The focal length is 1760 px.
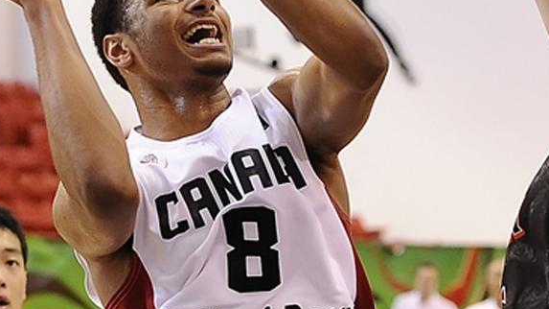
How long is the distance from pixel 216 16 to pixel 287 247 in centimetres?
49

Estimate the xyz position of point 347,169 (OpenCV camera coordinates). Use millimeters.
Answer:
(735, 149, 17815)

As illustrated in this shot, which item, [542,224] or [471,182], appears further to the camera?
[471,182]

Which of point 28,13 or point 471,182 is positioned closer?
point 28,13

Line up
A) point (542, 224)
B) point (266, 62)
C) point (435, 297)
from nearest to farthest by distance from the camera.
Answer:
point (542, 224)
point (435, 297)
point (266, 62)

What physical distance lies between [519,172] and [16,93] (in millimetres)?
5238

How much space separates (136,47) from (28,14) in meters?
0.31

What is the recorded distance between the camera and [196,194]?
3.47 m

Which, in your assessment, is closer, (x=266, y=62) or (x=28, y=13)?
(x=28, y=13)

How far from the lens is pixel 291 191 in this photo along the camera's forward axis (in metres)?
3.50

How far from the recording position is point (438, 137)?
681 inches

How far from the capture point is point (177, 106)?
3655 millimetres

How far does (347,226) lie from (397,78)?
45.4 ft

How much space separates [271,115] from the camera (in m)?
3.61

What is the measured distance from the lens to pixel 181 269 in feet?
11.3

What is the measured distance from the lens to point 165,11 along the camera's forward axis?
3575mm

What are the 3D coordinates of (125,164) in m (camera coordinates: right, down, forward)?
(-0.28, 0.02, 3.34)

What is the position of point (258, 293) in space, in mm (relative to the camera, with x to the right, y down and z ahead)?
(-32, 268, 3417)

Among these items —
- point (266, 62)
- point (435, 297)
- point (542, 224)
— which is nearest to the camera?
point (542, 224)

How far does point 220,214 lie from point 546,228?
0.65m

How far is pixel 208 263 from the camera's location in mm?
3429

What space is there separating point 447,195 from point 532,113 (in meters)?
1.16

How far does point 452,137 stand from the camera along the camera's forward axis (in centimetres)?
1725
